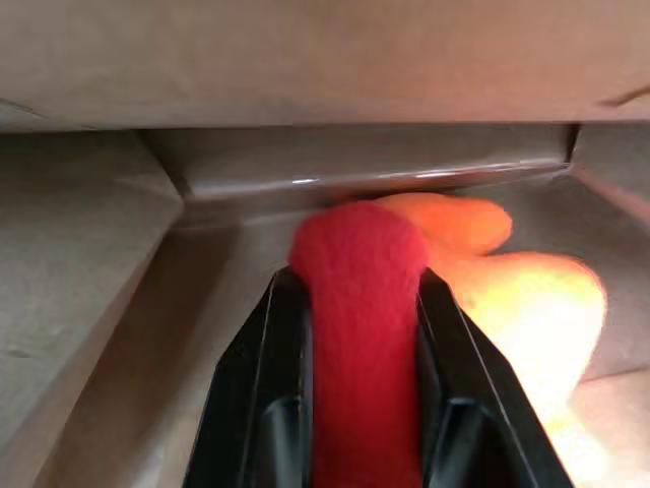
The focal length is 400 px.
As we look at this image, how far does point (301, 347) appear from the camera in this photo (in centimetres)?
6.5

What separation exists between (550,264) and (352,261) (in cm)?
7.6

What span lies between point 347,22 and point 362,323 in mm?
48

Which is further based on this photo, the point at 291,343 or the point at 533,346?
the point at 533,346

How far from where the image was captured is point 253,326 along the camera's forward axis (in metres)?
0.068

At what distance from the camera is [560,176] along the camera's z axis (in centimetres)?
17.1

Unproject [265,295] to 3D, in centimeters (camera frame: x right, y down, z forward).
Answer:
(-1.0, 1.0, 7.5)

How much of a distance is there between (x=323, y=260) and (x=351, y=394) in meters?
0.025

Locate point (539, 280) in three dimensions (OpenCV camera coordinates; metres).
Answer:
(0.064, 0.011, 0.115)

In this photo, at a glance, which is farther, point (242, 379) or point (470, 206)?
point (470, 206)

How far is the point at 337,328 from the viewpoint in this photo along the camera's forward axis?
0.229 ft

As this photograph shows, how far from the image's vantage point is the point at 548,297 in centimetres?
11.2

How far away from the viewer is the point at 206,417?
5.8 cm

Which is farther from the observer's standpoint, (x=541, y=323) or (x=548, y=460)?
(x=541, y=323)

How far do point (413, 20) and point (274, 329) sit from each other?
53 millimetres

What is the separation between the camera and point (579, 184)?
0.167m

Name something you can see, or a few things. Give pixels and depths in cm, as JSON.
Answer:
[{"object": "orange plush toy", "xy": [528, 306], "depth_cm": 11.0}, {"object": "red plush toy", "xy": [360, 306], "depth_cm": 7.1}]

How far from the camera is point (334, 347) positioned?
0.069 m
